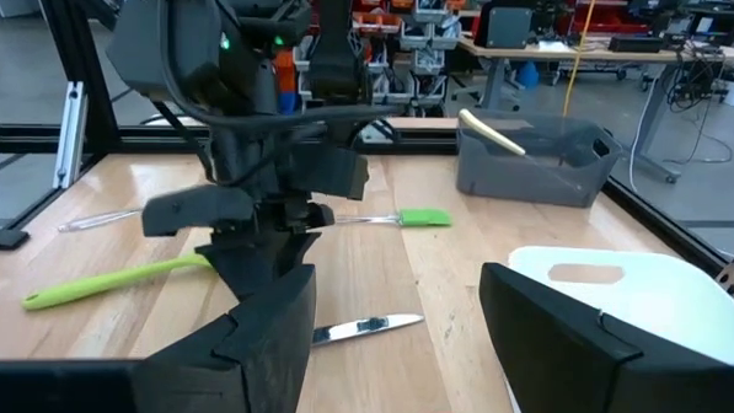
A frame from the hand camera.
[INFO] distant one of point 326,409, point 250,334: point 326,409
[INFO] point 573,262 depth (from camera): 29.9 centimetres
[INFO] depth order point 648,294 vs point 250,44 - farther: point 648,294
[INFO] closest between point 444,386 and point 576,177: point 444,386
[INFO] point-to-point distance point 576,177–point 573,262: 23.3 centimetres
